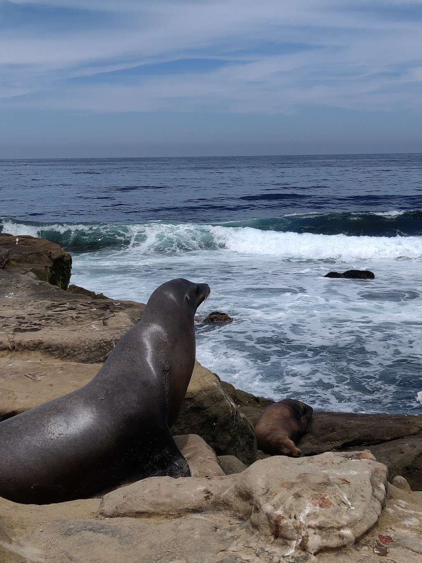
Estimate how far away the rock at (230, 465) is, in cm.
427.7
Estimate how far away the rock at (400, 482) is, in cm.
283.0
